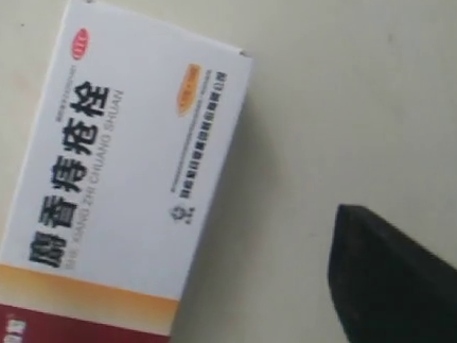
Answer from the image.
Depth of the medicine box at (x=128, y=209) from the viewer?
15.7 cm
